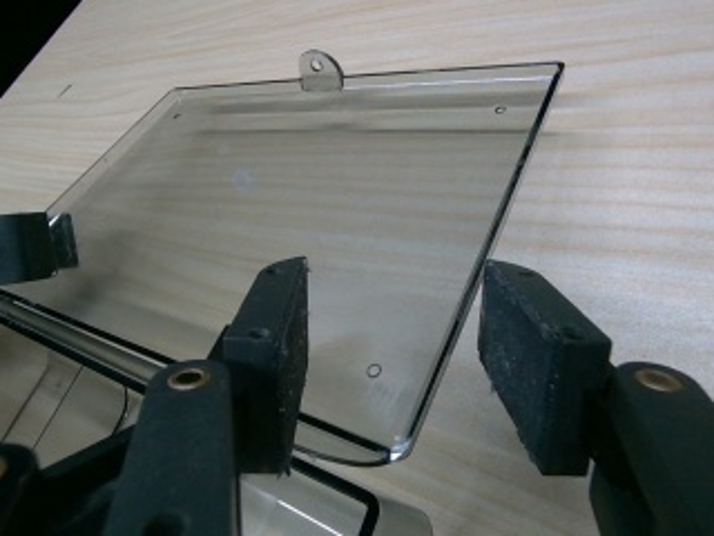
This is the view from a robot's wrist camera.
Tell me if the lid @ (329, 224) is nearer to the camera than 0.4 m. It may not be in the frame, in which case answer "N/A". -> Yes.
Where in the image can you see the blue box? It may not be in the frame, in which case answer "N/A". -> N/A
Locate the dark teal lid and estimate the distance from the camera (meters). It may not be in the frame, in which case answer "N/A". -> N/A
